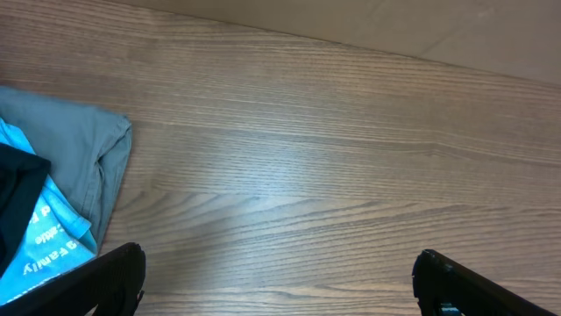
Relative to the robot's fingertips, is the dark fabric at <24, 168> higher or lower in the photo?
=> higher
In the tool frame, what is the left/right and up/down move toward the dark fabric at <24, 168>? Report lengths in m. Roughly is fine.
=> left by 0.22 meters / down by 0.04 meters
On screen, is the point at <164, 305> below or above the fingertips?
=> below
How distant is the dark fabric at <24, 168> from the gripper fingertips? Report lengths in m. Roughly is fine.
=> roughly 0.26 meters
